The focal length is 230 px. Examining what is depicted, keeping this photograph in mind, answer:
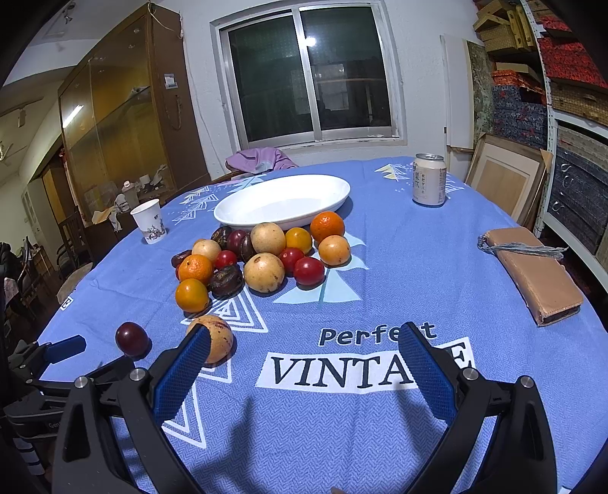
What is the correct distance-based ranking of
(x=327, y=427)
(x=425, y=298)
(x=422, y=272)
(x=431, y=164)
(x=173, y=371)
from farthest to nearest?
(x=431, y=164), (x=422, y=272), (x=425, y=298), (x=327, y=427), (x=173, y=371)

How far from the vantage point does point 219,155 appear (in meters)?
1.454

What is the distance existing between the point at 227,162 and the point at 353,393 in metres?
1.364

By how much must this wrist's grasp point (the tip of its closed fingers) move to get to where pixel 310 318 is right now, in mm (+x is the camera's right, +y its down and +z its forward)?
(4, 18, 83)

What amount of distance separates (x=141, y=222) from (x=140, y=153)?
127.3cm

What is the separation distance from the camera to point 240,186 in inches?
25.55

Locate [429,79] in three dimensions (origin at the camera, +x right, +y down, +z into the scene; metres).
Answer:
(0.778, -1.134, 0.987)

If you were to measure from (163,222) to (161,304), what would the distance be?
376 mm

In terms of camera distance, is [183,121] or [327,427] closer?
[327,427]

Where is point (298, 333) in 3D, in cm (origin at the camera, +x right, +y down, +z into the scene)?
(-0.6, 6.5, 19.9)

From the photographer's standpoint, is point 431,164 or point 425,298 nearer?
point 425,298

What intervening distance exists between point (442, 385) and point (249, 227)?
0.308 meters

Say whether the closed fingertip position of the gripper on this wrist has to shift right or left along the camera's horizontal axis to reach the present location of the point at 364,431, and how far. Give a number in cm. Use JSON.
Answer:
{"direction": "right", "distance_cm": 3.6}

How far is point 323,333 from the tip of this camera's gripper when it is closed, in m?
0.073

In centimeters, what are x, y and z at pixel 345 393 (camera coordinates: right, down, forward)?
(2.8, 9.3, 14.2)

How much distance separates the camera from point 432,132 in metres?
1.197

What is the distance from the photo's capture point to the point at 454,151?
121.1 centimetres

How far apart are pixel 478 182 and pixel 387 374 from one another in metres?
1.504

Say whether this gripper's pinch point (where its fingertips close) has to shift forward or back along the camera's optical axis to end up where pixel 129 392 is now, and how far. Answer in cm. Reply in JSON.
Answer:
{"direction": "back", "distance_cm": 7.8}

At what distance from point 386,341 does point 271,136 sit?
1.660 m

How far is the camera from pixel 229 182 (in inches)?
28.23

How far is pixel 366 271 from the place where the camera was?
0.256 meters

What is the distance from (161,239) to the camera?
1.450 feet

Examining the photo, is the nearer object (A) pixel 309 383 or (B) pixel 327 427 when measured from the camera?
(B) pixel 327 427

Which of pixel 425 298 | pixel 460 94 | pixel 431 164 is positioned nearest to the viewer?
pixel 425 298

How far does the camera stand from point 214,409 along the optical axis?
0.140 m

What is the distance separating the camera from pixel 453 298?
195mm
